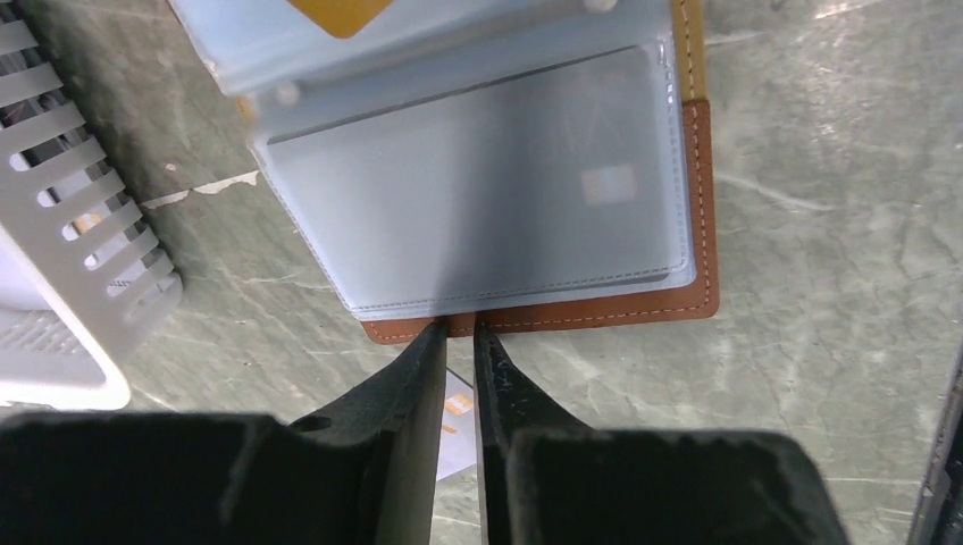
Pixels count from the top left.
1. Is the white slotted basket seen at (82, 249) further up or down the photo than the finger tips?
In the photo, the white slotted basket seen at (82, 249) appears further up.
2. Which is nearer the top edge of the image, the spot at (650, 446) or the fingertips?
The fingertips are nearer the top of the image than the spot at (650, 446).
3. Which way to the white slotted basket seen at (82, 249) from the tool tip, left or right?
Looks like left.
